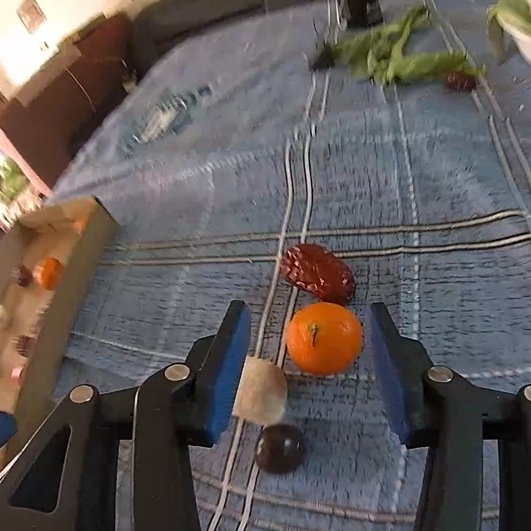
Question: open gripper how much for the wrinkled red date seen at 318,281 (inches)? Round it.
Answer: 1 inch.

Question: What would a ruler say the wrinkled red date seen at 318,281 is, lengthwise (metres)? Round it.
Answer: 0.04 metres.

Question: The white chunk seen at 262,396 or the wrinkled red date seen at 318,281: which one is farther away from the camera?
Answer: The wrinkled red date.

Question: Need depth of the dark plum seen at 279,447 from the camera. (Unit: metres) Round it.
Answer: 0.12 metres.

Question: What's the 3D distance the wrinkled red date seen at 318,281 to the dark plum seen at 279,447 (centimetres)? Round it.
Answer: 8 centimetres.

